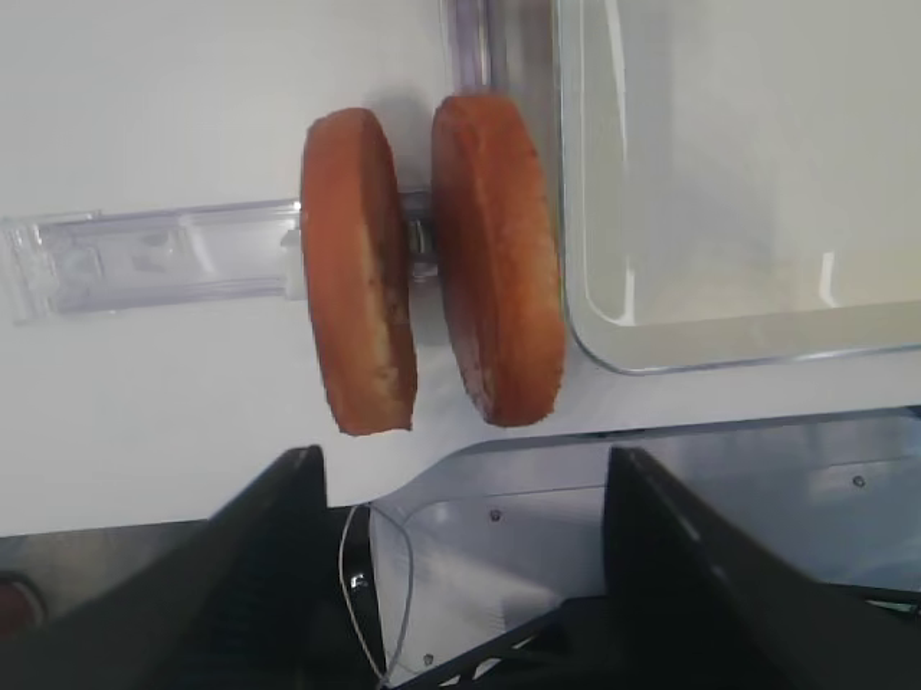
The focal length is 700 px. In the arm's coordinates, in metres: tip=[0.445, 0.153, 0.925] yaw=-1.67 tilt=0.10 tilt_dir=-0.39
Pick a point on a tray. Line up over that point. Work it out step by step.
Tray: pixel (749, 187)
Spot straight below the gripper: (453, 320)
Offset right in the image ≈ 0.110 m
Offset up in the image ≈ 0.032 m
Image right, in the arm's axes = (cos(yaw), sin(yaw)) = (cos(-1.67), sin(-1.67)) = (-0.099, -0.995)
Image up, in the arm's axes = (-sin(yaw), cos(yaw)) = (0.995, -0.099)
Move = offset right × image right + offset up × image up = 0.110 × (-0.099, -0.995) + 0.032 × (0.995, -0.099) = (0.021, -0.113) m
Target = tip + move = (0.445, 0.153) + (0.021, -0.113) = (0.466, 0.040) m
Distance to move = √(0.021² + (-0.113)²) = 0.115 m
Already lined up (within 0.02 m)? 0.115 ≥ 0.02, so no
